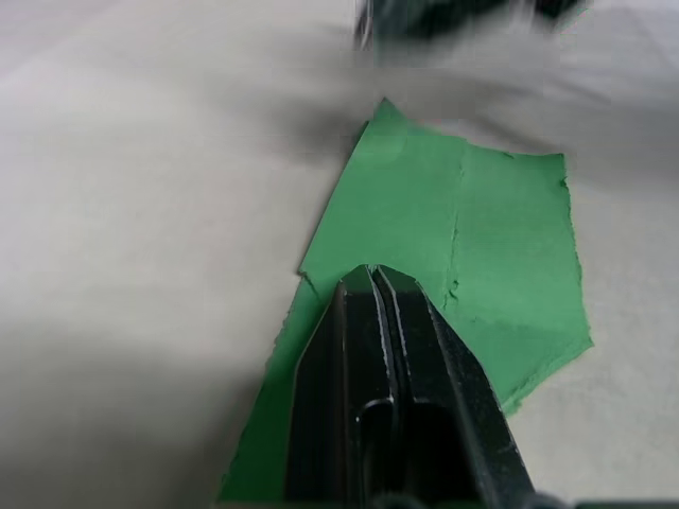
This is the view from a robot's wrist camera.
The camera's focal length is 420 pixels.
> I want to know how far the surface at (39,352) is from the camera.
I'd say 8.9 centimeters.
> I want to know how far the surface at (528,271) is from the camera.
I'd say 10.8 centimeters.
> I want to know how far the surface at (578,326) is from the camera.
I'd say 10.2 centimeters.
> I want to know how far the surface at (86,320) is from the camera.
I'd say 9.5 centimeters.
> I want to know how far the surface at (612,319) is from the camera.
I'd say 10.5 centimeters.
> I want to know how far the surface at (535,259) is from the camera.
I'd say 11.2 centimeters.
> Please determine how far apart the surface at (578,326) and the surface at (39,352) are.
Roughly 12.4 centimeters in a straight line.
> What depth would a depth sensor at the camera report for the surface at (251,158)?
Somewhere near 13.5 centimeters.
